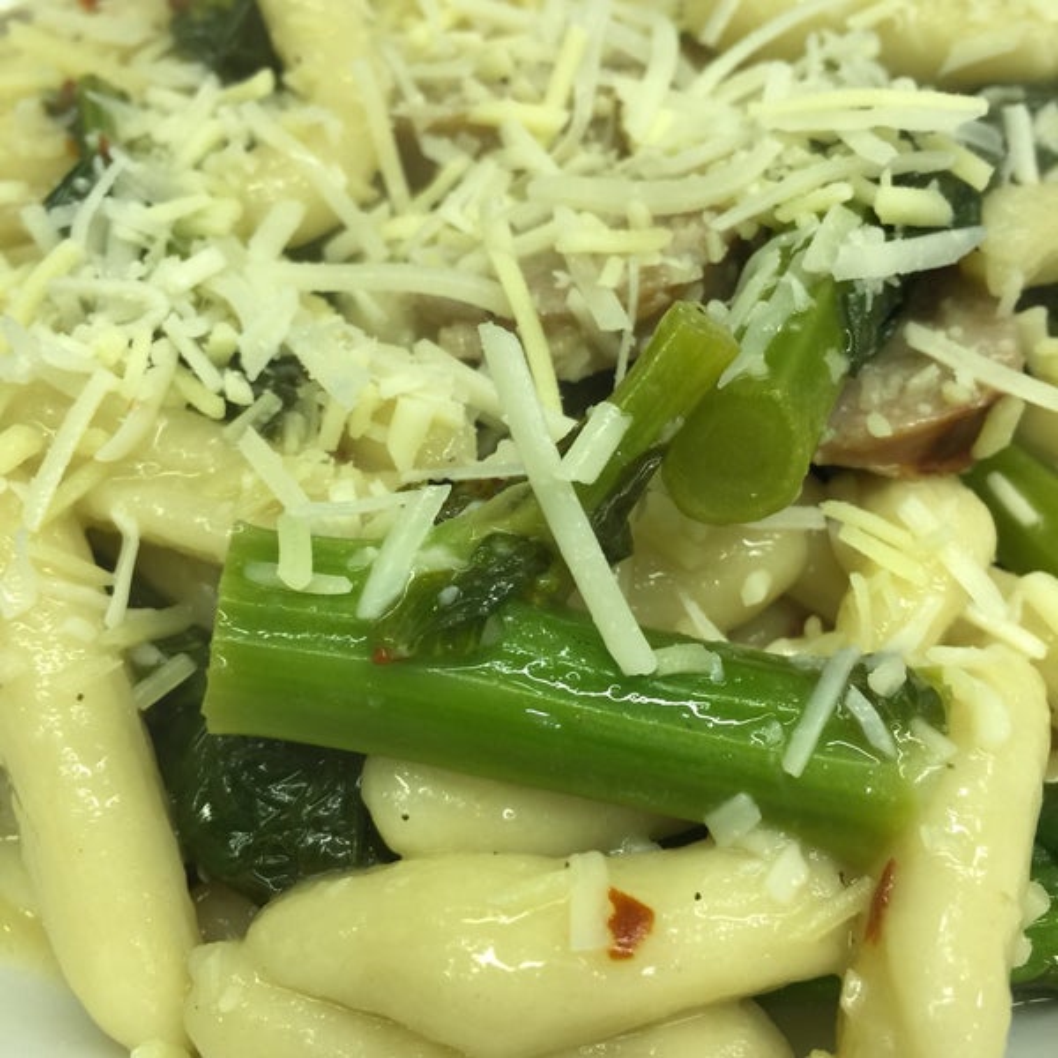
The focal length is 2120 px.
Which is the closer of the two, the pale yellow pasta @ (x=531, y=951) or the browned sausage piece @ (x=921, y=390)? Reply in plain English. Looking at the pale yellow pasta @ (x=531, y=951) and the browned sausage piece @ (x=921, y=390), the camera sits closer to the pale yellow pasta.
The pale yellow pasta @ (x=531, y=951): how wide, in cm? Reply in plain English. Width-wise, the pale yellow pasta @ (x=531, y=951) comes in at 1 cm.
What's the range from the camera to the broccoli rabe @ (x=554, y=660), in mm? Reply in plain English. The broccoli rabe @ (x=554, y=660) sits 128 mm from the camera.
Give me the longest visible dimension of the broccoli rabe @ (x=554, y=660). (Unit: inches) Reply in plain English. In the real world, the longest dimension of the broccoli rabe @ (x=554, y=660) is about 2 in.
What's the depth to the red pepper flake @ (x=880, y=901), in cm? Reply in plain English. The estimated depth of the red pepper flake @ (x=880, y=901) from the camera is 13 cm.
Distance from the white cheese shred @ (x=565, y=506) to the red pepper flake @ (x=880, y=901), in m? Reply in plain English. Measured in 3D, the distance from the red pepper flake @ (x=880, y=901) to the white cheese shred @ (x=565, y=506) is 0.03 m.
